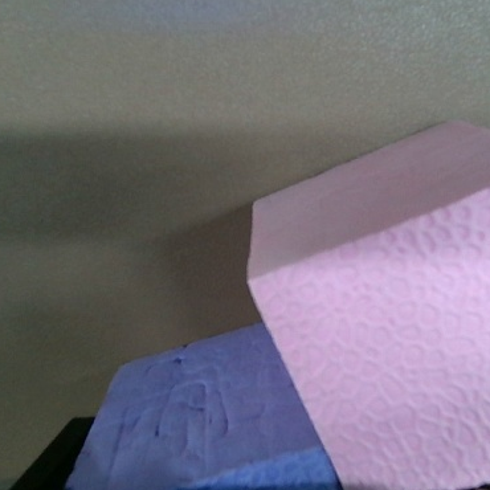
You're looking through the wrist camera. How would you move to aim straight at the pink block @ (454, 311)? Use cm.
4.0cm right, 5.4cm up

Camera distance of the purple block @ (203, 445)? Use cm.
11.1cm

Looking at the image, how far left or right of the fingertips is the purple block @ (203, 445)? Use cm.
0.8cm left

